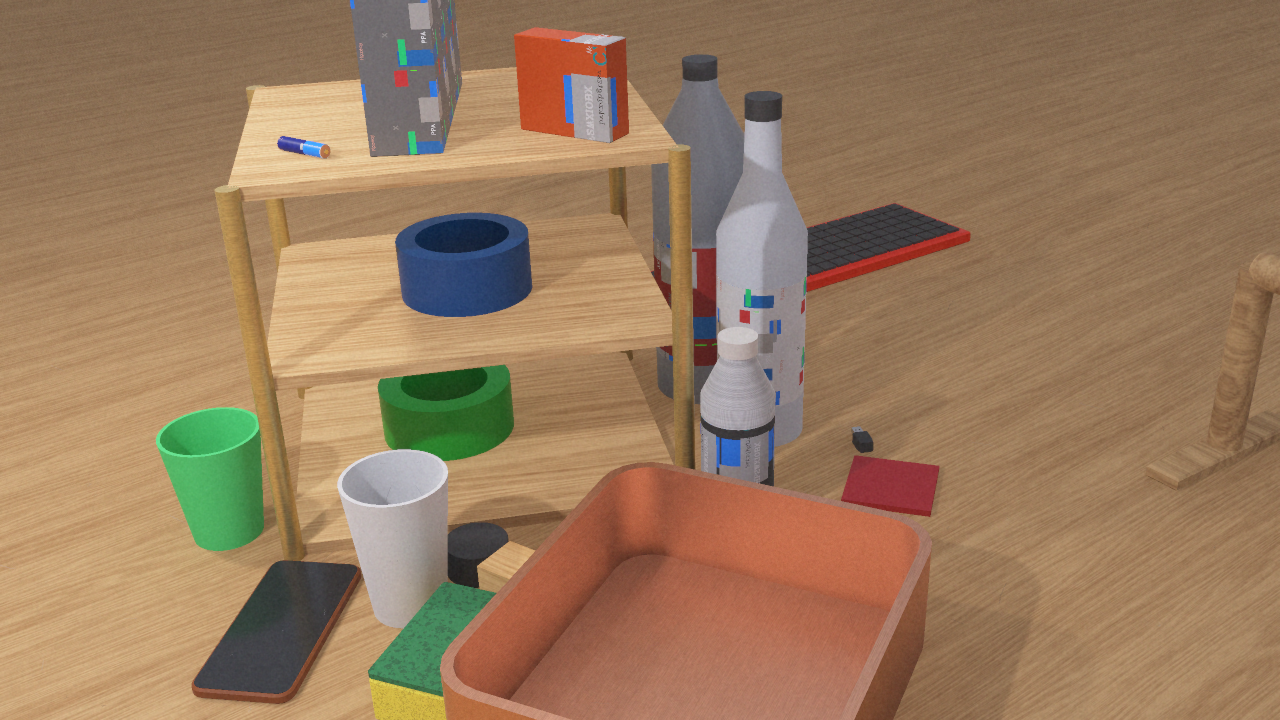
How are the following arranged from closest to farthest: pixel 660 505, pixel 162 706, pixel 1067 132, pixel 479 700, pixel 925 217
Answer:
pixel 479 700, pixel 162 706, pixel 660 505, pixel 925 217, pixel 1067 132

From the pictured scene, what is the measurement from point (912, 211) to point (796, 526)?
77.0 centimetres

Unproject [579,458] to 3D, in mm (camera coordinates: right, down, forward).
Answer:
(-51, 84, 1098)

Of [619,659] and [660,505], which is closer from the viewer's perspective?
[619,659]

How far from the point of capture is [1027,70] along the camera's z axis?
2241 mm

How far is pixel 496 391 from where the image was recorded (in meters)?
1.109

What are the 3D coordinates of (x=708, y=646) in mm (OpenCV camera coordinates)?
(47, 196, 883)

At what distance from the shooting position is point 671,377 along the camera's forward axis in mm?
1200

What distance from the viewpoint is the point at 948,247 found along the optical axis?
1.519 metres

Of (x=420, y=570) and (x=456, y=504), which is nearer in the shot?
(x=420, y=570)

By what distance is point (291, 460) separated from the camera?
1131mm

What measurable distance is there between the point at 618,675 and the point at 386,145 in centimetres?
40.2

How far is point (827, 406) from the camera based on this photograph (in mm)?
1187

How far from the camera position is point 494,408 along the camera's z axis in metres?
1.106

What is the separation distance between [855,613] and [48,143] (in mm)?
1644

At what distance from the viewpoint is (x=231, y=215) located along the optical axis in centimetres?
86.6

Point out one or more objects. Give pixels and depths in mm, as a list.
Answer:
- battery (303, 147): 920 mm
- plug (861, 440): 1108 mm

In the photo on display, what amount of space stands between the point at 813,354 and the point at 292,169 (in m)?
0.580
